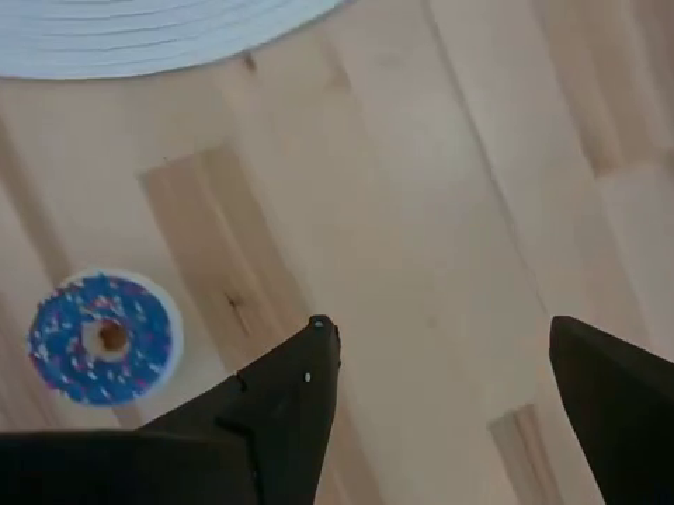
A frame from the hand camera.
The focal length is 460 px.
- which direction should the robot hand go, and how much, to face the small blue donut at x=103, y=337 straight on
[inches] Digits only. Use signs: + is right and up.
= (-4.4, -0.9)
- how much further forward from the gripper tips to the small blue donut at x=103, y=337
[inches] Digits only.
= 1.4
